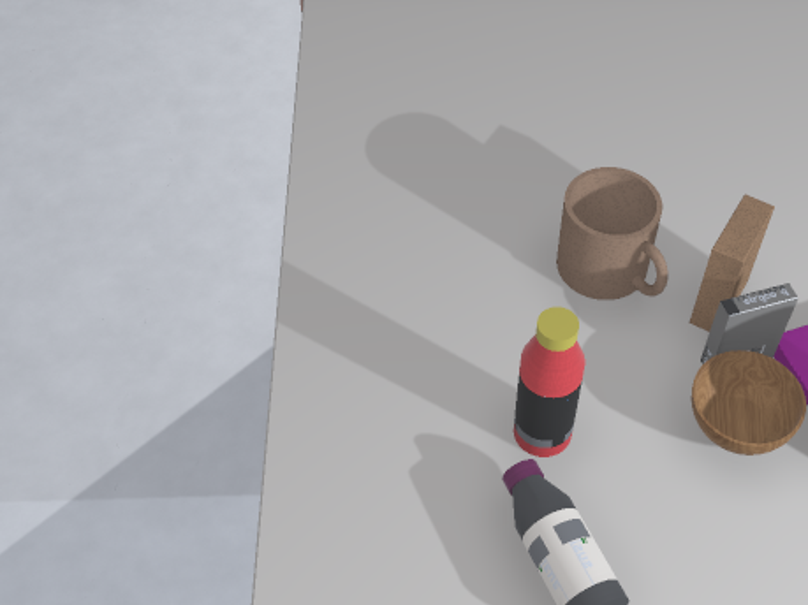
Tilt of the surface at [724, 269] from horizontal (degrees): 90 deg
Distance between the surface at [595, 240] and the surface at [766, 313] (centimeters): 15.3 cm
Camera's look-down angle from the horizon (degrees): 52 deg
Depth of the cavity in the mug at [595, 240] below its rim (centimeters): 7.6 cm
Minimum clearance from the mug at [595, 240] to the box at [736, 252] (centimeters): 2.8 cm
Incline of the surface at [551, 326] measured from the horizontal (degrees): 1 deg
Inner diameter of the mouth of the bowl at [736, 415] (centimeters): 8.6 cm
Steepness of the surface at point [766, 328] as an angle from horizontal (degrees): 90 deg
